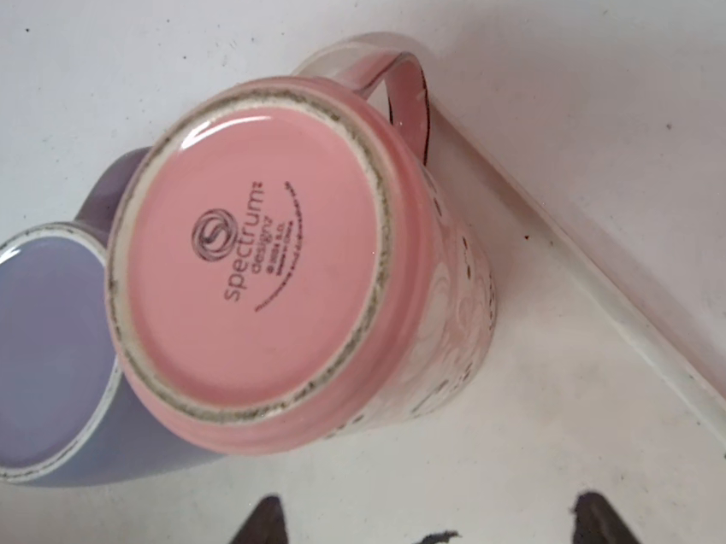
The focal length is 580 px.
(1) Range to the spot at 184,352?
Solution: 14.0 cm
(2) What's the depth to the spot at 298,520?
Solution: 24.7 cm
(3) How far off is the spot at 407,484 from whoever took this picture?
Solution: 23.3 cm
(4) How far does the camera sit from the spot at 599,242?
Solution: 22.1 cm
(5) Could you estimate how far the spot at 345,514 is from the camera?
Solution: 24.0 cm
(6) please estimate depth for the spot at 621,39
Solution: 22.8 cm
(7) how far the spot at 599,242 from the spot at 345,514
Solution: 14.2 cm
